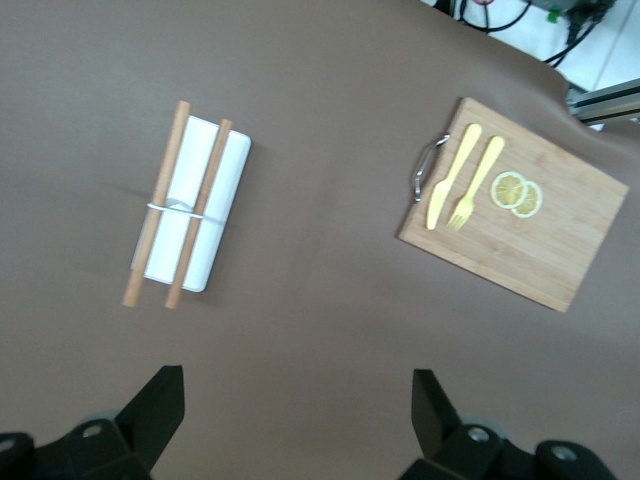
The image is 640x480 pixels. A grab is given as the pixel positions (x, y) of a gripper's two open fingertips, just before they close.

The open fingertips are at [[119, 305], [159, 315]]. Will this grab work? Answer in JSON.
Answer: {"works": false, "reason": "slips"}

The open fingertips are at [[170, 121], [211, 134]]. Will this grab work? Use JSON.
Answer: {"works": false, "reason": "off_balance"}

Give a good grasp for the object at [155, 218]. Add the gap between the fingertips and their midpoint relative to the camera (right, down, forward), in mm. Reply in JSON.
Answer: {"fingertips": [[146, 201], [187, 213]], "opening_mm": 48, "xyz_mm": [-184, -43, 457]}

